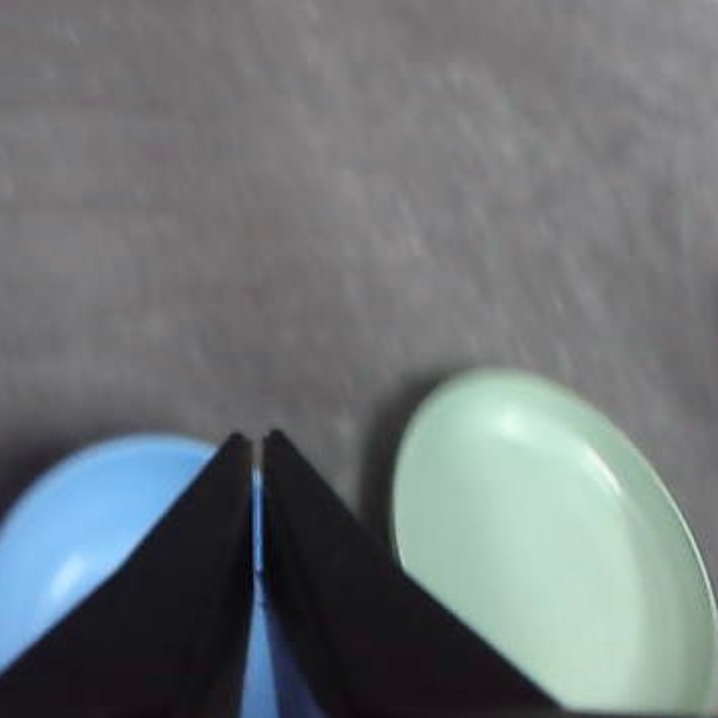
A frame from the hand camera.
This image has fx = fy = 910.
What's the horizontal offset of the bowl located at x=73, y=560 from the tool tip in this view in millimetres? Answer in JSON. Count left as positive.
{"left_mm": 72}
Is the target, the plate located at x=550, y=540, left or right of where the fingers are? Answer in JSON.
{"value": "right"}
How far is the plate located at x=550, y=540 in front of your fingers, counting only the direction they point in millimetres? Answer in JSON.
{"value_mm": 291}
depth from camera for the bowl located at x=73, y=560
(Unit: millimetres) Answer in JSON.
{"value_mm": 351}
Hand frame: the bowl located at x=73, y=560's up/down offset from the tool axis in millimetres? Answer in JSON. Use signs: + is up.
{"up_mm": -167}
